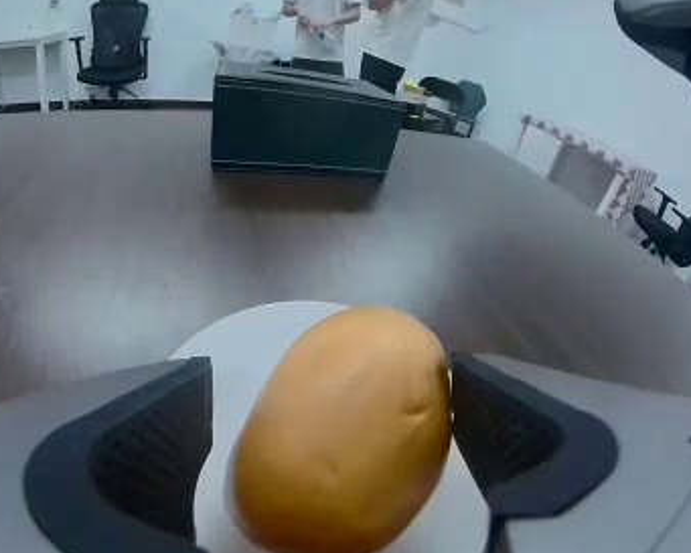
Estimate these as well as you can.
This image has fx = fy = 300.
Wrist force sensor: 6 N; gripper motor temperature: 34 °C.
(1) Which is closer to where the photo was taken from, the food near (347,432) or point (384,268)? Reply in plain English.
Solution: The food near (347,432) is closer.
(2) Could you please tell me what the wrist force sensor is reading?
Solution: The wrist force sensor is reading 6 N.
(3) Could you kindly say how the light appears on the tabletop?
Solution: It makes soft, pale reflections.
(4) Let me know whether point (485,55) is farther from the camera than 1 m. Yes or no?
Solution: yes
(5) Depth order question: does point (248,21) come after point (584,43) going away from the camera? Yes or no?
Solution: no
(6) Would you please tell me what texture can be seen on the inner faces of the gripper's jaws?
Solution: A fine, grid-like texture.
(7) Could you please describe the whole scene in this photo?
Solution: A gripper with two dark, padded jaws is positioned around a smooth, rounded orange-brown object above a white round surface on a brown table. A dark box sits farther back on the table. In the background there are office chairs, a white table, and people in light clothing near a pale wall.
